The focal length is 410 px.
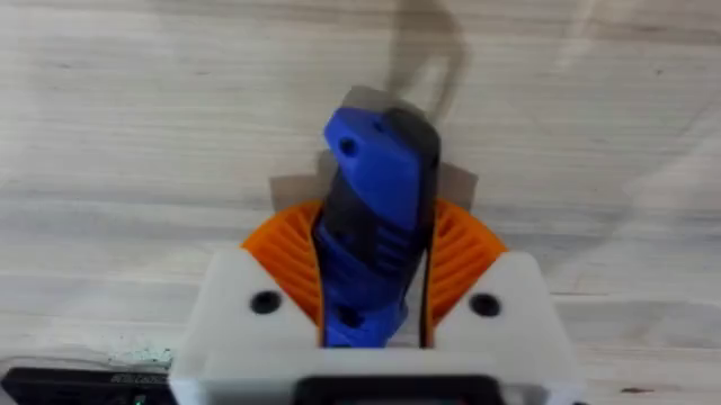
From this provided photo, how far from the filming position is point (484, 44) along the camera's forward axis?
0.517ft

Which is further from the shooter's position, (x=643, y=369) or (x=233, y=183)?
(x=643, y=369)

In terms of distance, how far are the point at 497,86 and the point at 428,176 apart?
0.046 metres

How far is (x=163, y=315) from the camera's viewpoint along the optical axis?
0.255 metres

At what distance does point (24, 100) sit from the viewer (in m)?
0.174

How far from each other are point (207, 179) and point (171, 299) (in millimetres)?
96

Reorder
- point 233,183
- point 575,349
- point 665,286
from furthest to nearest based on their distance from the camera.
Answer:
point 575,349 > point 665,286 > point 233,183

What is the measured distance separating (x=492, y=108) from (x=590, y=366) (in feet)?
0.687

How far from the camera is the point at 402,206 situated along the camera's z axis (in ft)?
0.568

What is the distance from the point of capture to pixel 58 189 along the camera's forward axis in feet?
0.658

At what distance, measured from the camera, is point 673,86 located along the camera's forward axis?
16.5 cm

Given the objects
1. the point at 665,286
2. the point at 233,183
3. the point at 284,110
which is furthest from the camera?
the point at 665,286

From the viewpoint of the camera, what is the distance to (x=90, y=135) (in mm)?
183

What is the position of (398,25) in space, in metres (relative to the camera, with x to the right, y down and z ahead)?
(0.012, -0.064, 0.154)

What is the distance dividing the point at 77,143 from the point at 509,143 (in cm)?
19.4

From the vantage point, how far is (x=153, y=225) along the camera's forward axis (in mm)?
213

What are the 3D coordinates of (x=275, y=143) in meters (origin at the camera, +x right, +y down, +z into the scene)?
(-0.040, -0.024, 0.184)

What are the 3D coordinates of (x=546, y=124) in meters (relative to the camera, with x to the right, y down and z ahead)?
(0.078, -0.031, 0.176)

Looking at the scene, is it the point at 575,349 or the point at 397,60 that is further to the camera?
the point at 575,349

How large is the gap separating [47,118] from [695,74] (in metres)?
0.269

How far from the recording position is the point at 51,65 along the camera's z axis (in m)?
0.165

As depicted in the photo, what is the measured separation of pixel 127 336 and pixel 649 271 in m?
0.317

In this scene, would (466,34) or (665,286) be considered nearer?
(466,34)
